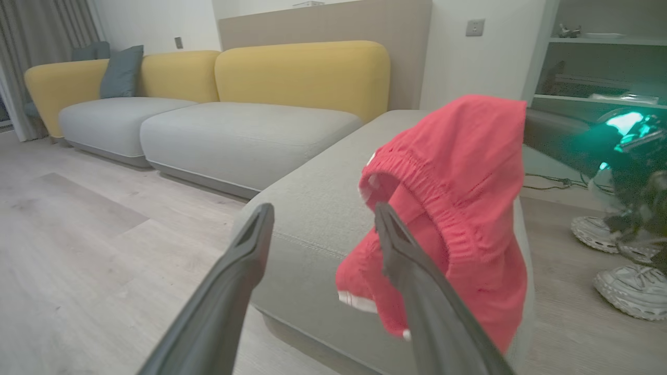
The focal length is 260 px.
1. Depth ordering question: point <223, 234> in front of point <90, 63> relative to the camera?
A: Yes
B: No
A
2. How long would a straight line from point <590, 330> to point <201, 33> be?
A: 65.3 cm
B: 297.3 cm
C: 30.6 cm
D: 139.4 cm
B
3. what is distance of point <555, 335> to the camera
A: 13.3 cm
B: 6.2 cm
C: 28.5 cm
D: 61.3 cm
D
4. If you stretched a string from point <223, 234> straight to point <555, 335>, how long would it be?
A: 111.0 cm
B: 37.0 cm
C: 64.1 cm
A
5. Out of point <201, 33> and point <300, 269>, which is closer in?
A: point <300, 269>
B: point <201, 33>
A
6. I need to know which is nearer the camera, point <590, 330> or point <392, 76>.
A: point <392, 76>
B: point <590, 330>
B
